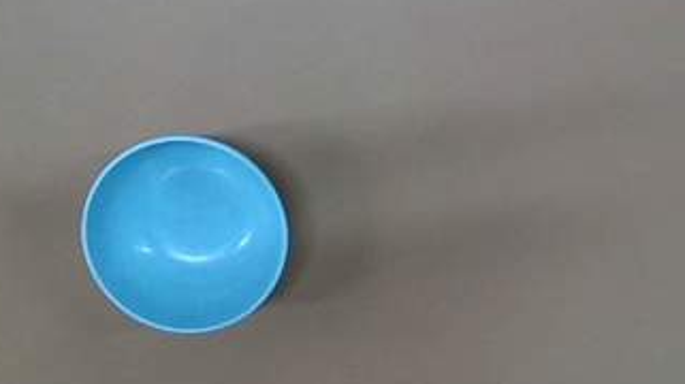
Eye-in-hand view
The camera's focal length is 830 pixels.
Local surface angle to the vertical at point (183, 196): 81°
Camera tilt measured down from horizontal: 74°
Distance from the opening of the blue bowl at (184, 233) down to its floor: 36 mm
